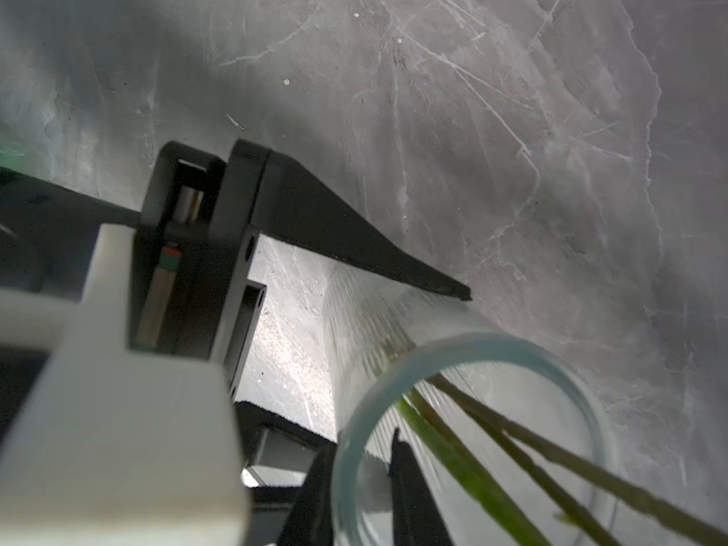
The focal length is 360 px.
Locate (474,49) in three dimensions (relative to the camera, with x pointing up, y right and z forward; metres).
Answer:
(0.161, 0.085, 0.272)

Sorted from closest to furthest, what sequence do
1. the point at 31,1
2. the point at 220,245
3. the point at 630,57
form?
the point at 220,245 < the point at 630,57 < the point at 31,1

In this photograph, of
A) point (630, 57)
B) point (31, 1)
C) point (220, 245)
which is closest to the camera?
point (220, 245)

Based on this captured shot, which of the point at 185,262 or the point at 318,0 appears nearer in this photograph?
the point at 185,262

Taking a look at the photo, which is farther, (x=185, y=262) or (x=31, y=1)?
(x=31, y=1)

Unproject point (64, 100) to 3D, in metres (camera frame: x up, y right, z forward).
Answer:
(0.135, -0.249, 0.293)

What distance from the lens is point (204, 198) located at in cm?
9.5

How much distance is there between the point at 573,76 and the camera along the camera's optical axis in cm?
26.9

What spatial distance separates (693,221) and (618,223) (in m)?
0.054

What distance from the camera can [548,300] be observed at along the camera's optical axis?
0.277m

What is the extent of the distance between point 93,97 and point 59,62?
0.041m

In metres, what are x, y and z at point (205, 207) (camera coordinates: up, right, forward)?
(0.017, -0.042, 0.096)

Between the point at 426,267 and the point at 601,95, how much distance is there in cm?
25.1

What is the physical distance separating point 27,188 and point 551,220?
0.296m

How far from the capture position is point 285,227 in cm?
9.4

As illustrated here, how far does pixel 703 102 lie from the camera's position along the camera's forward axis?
10.40 inches

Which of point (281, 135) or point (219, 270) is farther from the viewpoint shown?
point (281, 135)

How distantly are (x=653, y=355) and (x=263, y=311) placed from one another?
0.298 m

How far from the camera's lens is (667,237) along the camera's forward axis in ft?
0.886

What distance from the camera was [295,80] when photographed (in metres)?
0.281

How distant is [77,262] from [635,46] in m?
0.363

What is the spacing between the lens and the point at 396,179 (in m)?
0.280

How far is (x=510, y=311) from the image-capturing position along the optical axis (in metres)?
0.279
